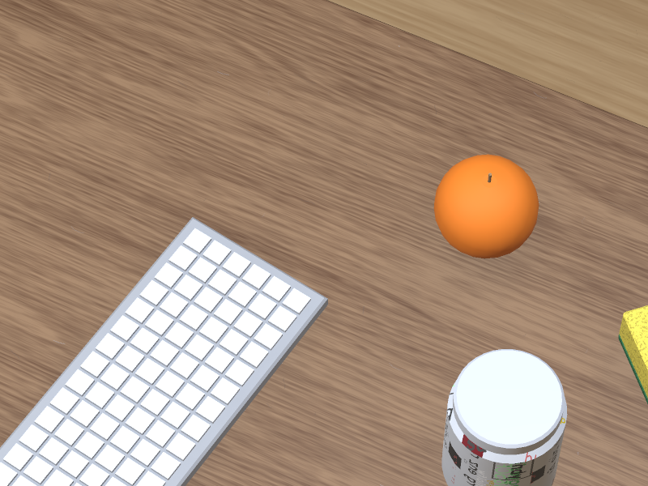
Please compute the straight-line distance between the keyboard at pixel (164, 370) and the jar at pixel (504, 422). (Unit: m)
0.28m
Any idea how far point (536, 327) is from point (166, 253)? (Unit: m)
0.30m
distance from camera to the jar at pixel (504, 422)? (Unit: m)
1.80m
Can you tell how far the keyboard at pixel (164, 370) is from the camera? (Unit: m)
1.93m
